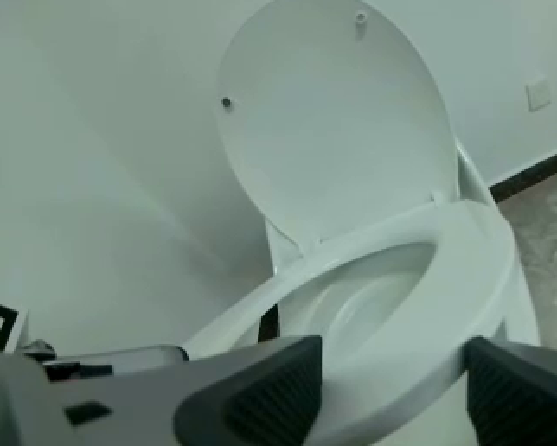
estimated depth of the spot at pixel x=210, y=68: 0.653 metres
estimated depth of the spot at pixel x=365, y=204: 0.425 metres
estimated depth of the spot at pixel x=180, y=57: 0.648 metres
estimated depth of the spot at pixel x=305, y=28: 0.327 metres
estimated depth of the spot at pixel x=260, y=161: 0.462 metres
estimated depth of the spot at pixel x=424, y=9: 0.443 metres
